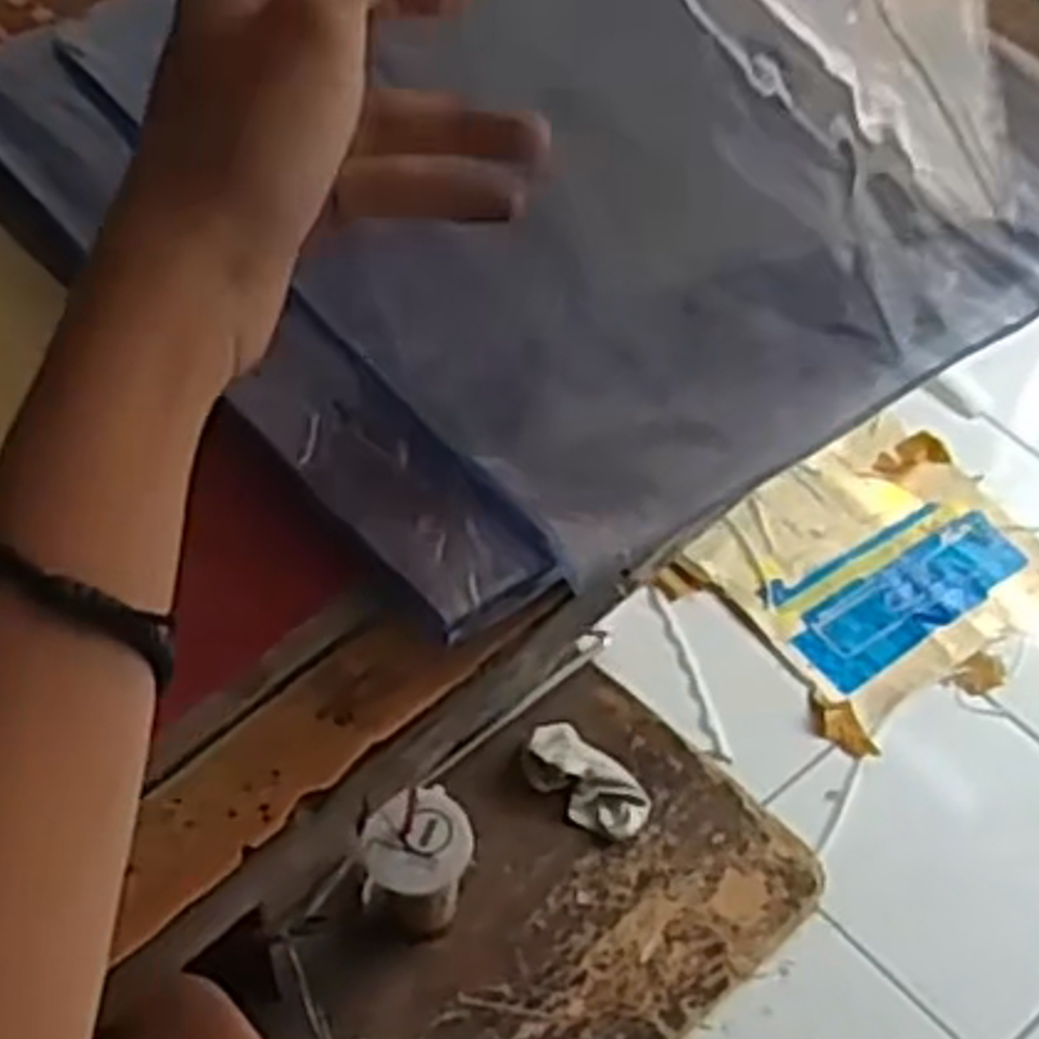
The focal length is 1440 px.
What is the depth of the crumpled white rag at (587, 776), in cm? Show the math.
Edge pixels: (530, 733), (640, 834)
Actual span ≈ 14.0 cm
Span in the image = sqrt((640 - 530)^2 + (834 - 733)^2) = 149 px
Distance from the camera = focal length * actual span / span in the image = 1440 * 14.0 / 149 = 135.3 cm
